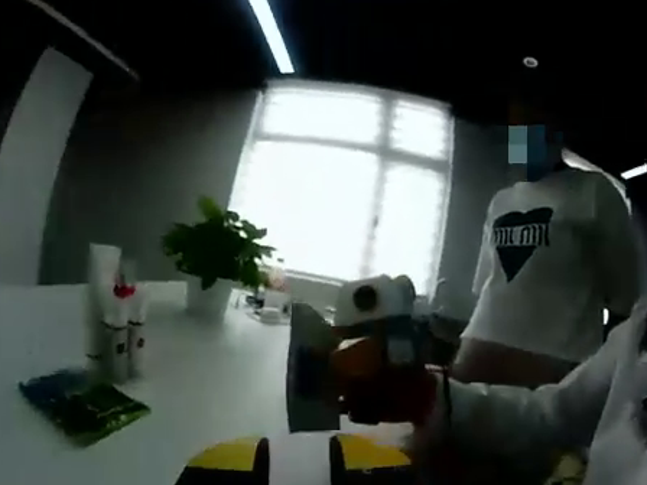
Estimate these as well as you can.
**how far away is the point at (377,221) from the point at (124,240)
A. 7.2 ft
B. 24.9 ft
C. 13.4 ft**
A

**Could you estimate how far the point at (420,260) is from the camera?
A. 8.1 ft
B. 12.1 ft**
A

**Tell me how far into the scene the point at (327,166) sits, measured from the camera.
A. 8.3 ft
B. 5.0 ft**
A

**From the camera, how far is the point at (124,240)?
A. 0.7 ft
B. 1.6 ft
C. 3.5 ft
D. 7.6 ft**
D

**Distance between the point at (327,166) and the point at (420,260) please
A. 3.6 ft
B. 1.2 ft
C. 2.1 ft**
A

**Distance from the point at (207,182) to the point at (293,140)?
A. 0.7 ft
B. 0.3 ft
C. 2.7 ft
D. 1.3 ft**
C

